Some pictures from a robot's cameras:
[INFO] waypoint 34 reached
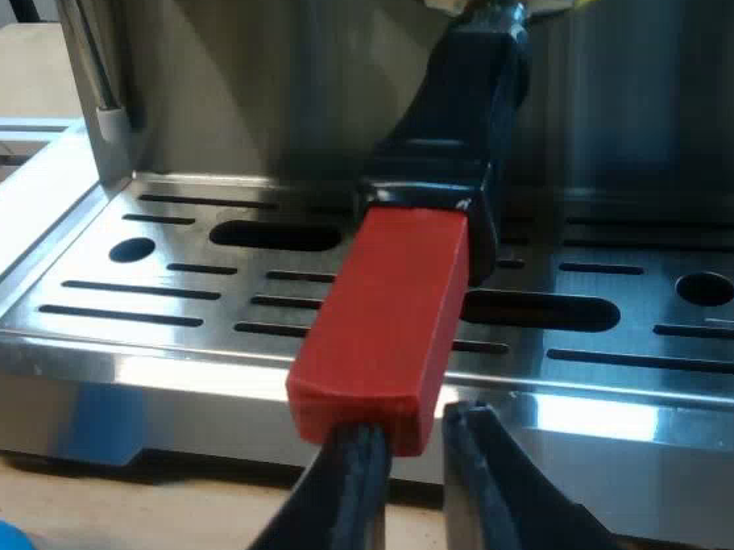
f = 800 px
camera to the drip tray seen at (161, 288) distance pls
31.2 centimetres.
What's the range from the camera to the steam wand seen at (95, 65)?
34.9 centimetres.
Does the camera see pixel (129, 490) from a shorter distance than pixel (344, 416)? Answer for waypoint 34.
No.
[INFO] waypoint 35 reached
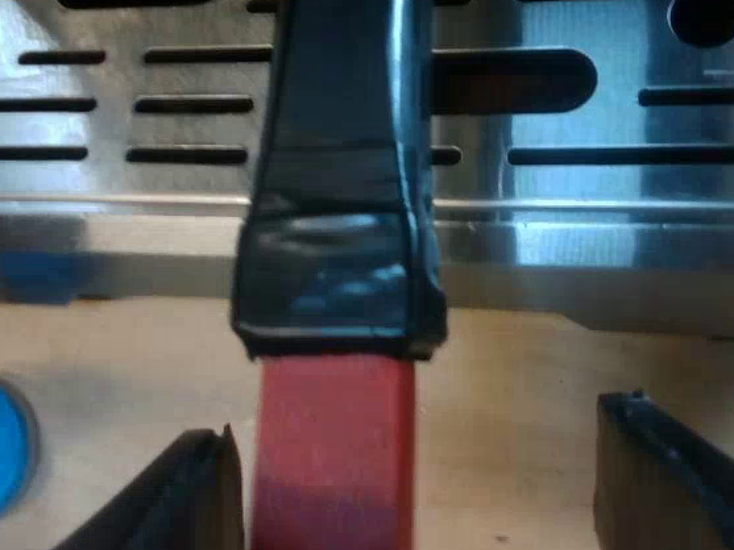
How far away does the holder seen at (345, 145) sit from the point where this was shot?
10.7 centimetres.
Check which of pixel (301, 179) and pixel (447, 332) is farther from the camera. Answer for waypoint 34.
Pixel (301, 179).
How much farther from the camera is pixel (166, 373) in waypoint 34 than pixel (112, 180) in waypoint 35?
4.0 centimetres.
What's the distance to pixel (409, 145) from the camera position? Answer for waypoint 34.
16.1 centimetres.
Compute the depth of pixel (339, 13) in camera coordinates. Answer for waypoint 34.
31.2 centimetres.
